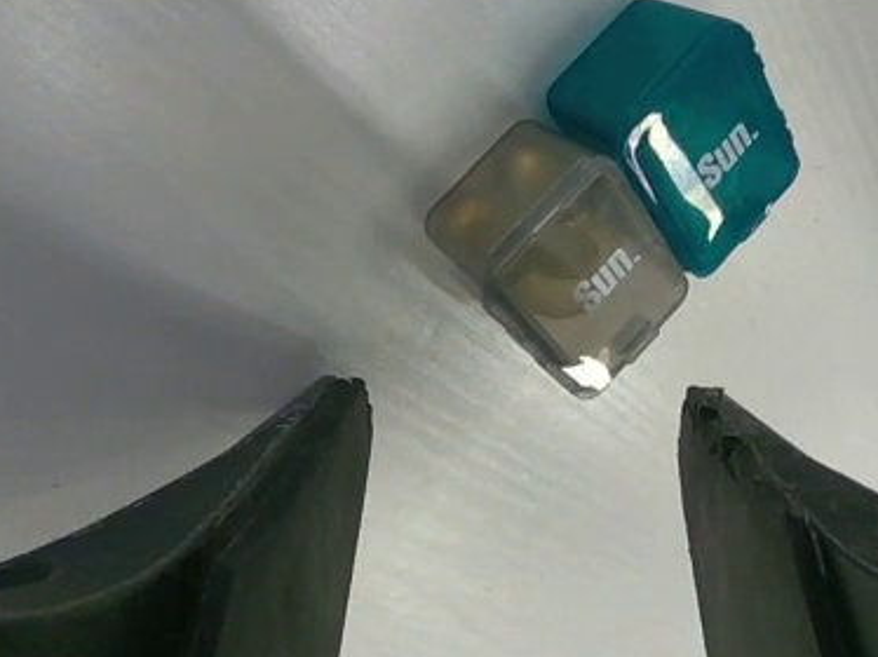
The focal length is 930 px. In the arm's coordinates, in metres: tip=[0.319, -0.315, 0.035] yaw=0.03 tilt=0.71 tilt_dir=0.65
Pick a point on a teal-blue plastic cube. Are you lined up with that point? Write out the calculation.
Teal-blue plastic cube: at (667, 95)
Going straight down, the gripper lands at: (455, 346)
Offset right in the picture ≈ 0.025 m
Offset up in the picture ≈ 0.047 m
Picture right, in the arm's axes = (cos(yaw), sin(yaw)) = (cos(0.03), sin(0.03)) = (1.000, 0.030)
Picture up, in the arm's axes = (-sin(yaw), cos(yaw)) = (-0.030, 1.000)
Move = offset right × picture right + offset up × picture up = 0.025 × (1.000, 0.030) + 0.047 × (-0.030, 1.000) = (0.024, 0.048) m
Target = tip + move = (0.319, -0.315) + (0.024, 0.048) = (0.343, -0.267) m
Distance to move = √(0.024² + 0.048²) = 0.054 m
Lined up (within 0.02 m)? 0.054 ≥ 0.02, so no
